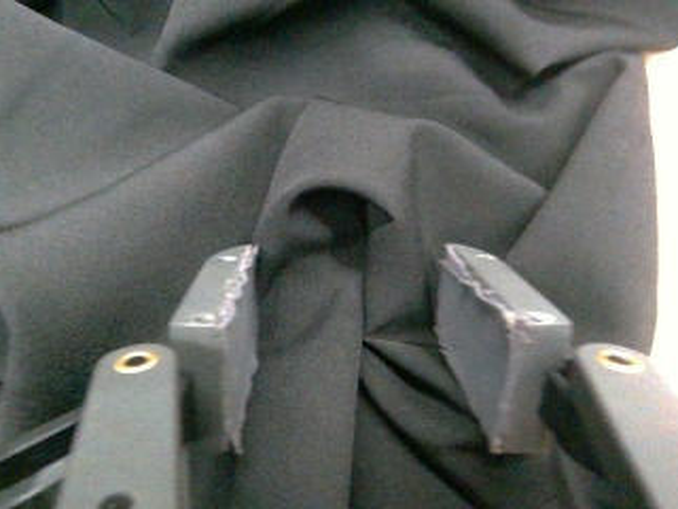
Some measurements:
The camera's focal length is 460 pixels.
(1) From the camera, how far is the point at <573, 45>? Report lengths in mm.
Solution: 174 mm
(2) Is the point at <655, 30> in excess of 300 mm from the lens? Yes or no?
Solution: no
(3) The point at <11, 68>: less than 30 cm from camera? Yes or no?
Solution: yes
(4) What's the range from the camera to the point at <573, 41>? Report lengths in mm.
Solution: 174 mm
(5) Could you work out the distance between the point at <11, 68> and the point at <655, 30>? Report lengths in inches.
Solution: 9 in
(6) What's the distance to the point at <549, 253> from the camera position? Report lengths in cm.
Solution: 14 cm
